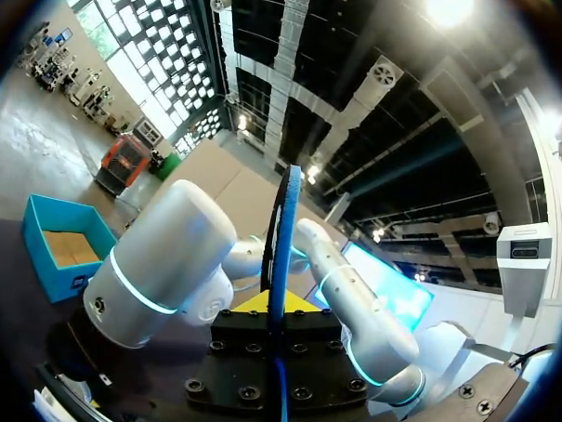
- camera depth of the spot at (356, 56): 11.8 feet.
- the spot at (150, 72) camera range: 15.7 feet.
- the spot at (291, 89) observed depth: 18.7 feet.
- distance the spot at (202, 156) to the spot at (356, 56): 15.0 feet.
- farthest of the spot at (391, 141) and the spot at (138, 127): The spot at (391, 141).
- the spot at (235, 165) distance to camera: 7.9 feet.
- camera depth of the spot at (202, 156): 7.9 feet.
